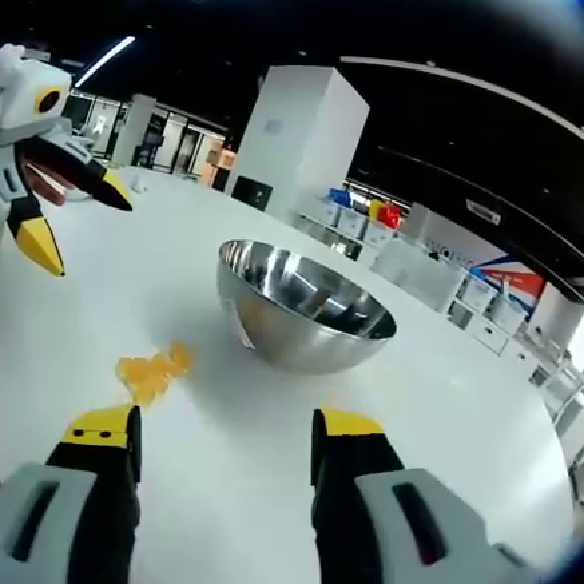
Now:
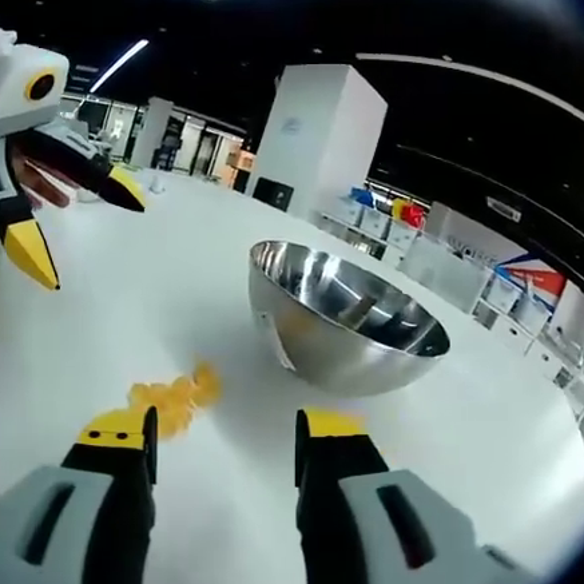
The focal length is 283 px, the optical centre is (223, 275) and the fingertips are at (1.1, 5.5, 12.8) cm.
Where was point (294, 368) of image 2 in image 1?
[254, 347]
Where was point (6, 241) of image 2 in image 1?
[18, 236]
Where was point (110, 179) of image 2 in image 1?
[103, 182]
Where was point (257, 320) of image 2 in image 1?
[223, 306]
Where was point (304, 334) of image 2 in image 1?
[263, 320]
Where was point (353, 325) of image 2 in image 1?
[310, 315]
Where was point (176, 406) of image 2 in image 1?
[155, 377]
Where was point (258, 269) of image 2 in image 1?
[225, 265]
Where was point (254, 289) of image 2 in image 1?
[221, 281]
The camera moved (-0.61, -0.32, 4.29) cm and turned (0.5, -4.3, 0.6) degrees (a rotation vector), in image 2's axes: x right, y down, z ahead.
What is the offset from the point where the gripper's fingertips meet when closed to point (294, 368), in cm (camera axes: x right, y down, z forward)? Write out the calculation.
In image 1: (254, 347)
Lens distortion: too large to triangulate
Depth by eye ≈ 19.3 cm
Right of the camera ≈ 5.2 cm
Down from the camera ≈ 6.8 cm
Offset = (right, down, depth) − fingertips = (5.2, 6.8, 19.3) − (1.1, 5.5, 12.8) = (4.1, 1.3, 6.5) cm
Between the fingers? no
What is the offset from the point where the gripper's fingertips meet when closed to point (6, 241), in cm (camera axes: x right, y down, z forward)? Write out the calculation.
In image 1: (18, 236)
Lens distortion: noticeable, but triangulation still works here
Corrected for the turn = (18, 236) rotated by (-0.5, 4.3, -0.6) degrees = (49, 242)
Shift in x = 49 − 6 = 43 px
Pixels from centre = 49 − 223 = -174 px
Depth = (focal length × move right − pixels from centre × move ahead) ÷ shift = (283 × (-0.61) − (-174) × 4.29) ÷ 43 = (-172.63 − (-746.46)) ÷ 43 = 573.83 ÷ 43 = 13.3 cm
Right of the camera ≈ -13.2 cm
Down from the camera ≈ -2.1 cm
Offset = (right, down, depth) − fingertips = (-13.2, -2.1, 13.3) − (1.1, 5.5, 12.8) = (-14.3, -7.6, 0.5) cm
Between the fingers? no
